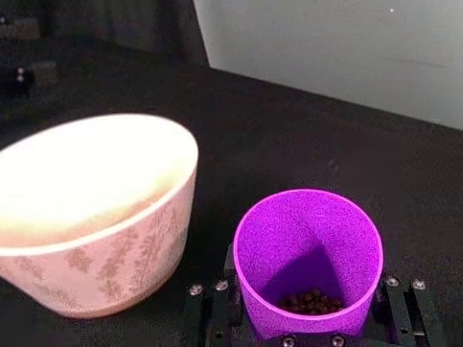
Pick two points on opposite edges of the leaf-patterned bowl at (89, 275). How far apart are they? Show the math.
Actual size ≈ 13.1 cm
Edge pixels: (84, 120), (84, 317)
Size in pixels = 317 - 120 = 197 px
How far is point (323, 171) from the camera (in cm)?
34.3
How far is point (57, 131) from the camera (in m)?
0.265
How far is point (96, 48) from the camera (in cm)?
68.7
